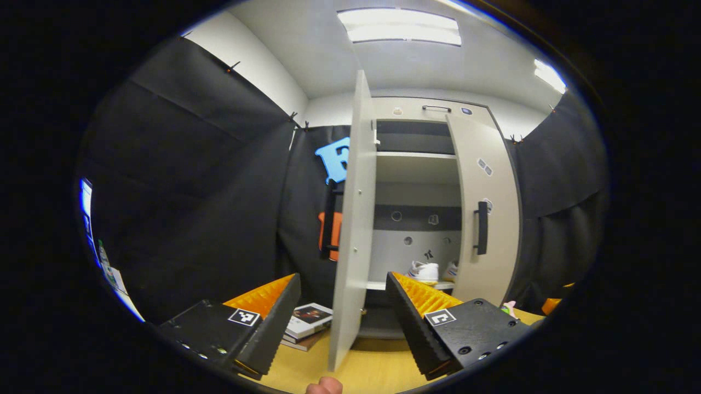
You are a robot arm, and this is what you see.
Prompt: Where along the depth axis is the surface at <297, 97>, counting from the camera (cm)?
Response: I'd estimate 191.8 cm.

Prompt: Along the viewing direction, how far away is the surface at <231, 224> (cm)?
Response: Depth: 67.5 cm.

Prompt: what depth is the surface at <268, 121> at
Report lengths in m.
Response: 0.863 m or so.

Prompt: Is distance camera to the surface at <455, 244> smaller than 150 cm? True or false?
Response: true

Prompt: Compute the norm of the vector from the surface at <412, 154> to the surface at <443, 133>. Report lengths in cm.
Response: 19.4 cm or so.

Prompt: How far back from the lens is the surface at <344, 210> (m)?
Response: Around 0.231 m.

